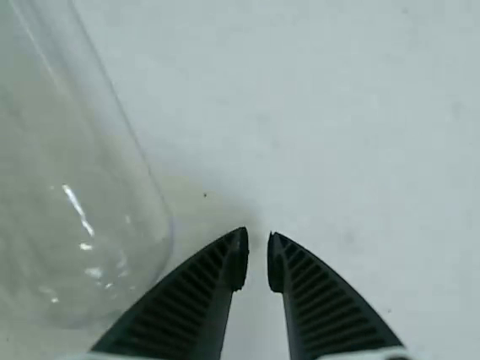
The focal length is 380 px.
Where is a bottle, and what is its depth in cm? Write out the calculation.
Location: (87, 234)
Edges: (86, 34), (86, 324)
Apparent size = 324 - 34 = 290 px
Physical size ~ 10.4 cm
Depth = focal length * physical size / apparent size = 380 * 10.4 / 290 = 13.6 cm
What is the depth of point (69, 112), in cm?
12.9
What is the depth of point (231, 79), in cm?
14.8
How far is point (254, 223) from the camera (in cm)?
16.3
